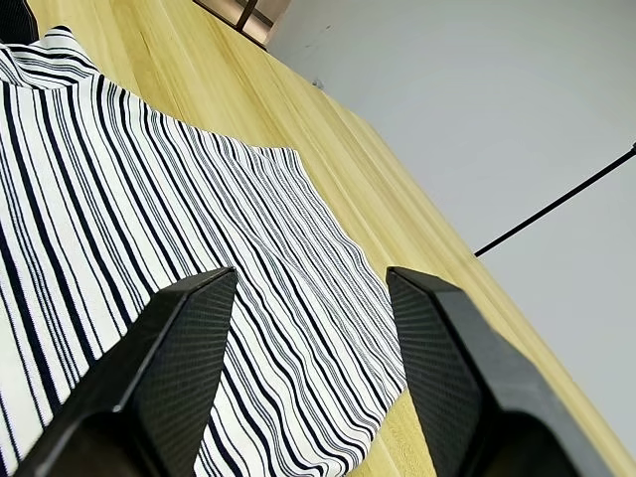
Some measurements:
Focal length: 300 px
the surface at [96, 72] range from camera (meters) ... 0.25
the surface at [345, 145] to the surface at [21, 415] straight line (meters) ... 0.60
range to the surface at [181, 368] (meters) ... 0.07
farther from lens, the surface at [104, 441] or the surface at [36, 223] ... surface at [36, 223]
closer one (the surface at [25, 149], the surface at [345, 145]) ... surface at [25, 149]
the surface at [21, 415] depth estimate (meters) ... 0.10
